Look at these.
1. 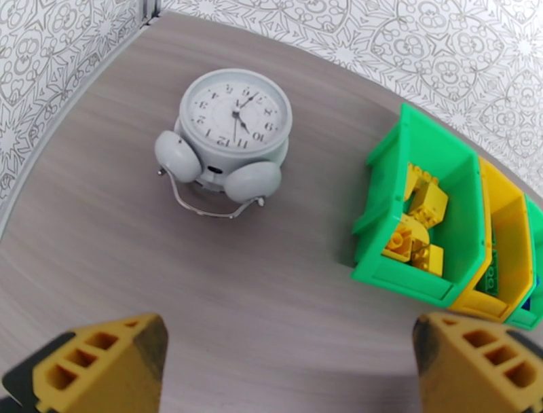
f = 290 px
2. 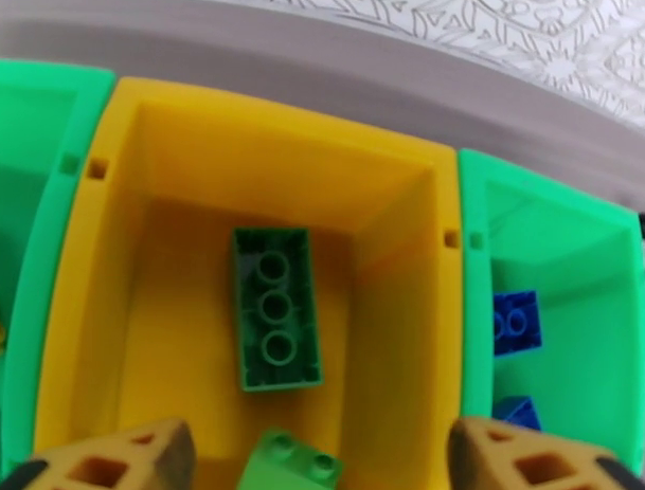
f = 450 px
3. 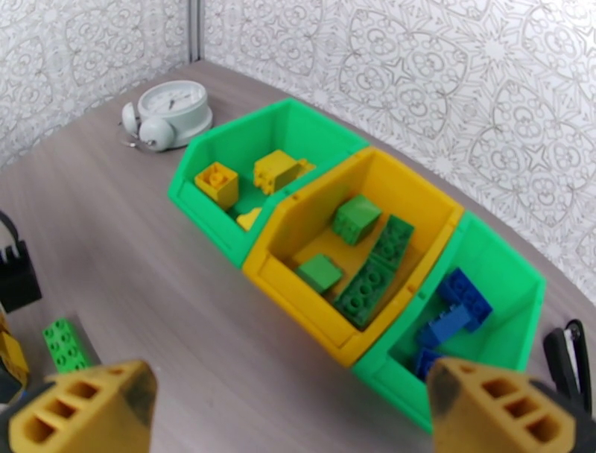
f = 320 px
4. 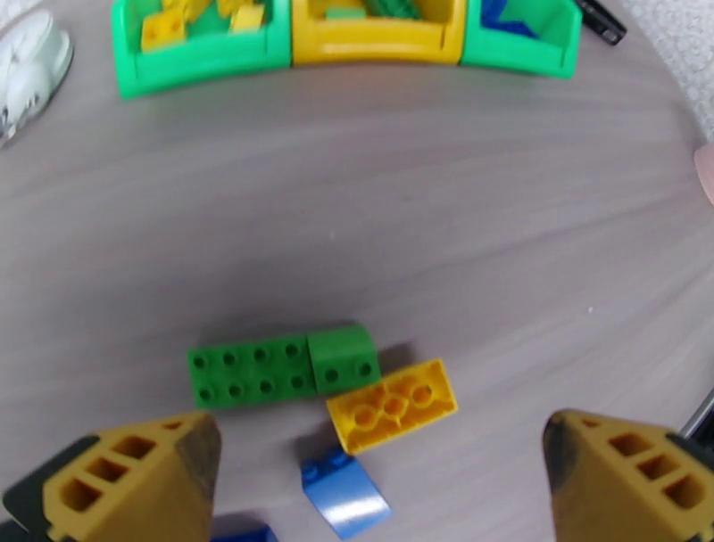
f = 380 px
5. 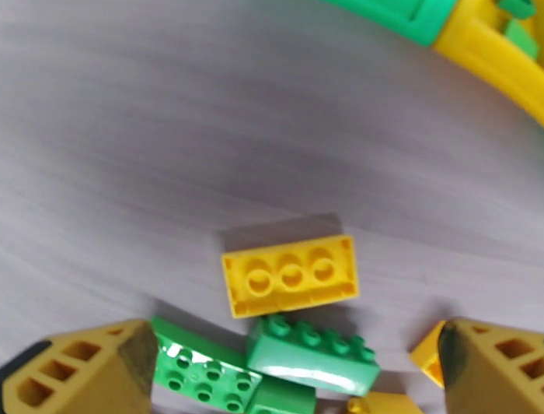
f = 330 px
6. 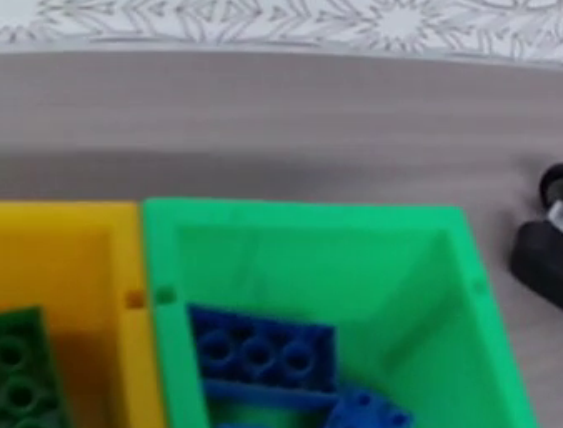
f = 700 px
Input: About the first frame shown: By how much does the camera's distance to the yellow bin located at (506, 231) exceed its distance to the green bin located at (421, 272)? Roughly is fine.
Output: roughly 7 centimetres
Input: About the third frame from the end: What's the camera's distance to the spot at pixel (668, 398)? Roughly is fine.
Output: roughly 24 centimetres
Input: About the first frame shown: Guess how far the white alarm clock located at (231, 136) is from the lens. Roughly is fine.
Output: roughly 23 centimetres
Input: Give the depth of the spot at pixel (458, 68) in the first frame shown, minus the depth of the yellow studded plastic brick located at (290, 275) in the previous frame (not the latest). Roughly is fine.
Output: 20 centimetres
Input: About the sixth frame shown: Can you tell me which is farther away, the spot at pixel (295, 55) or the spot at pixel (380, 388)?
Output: the spot at pixel (295, 55)
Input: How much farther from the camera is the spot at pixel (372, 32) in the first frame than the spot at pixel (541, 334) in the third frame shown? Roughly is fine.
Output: 8 centimetres
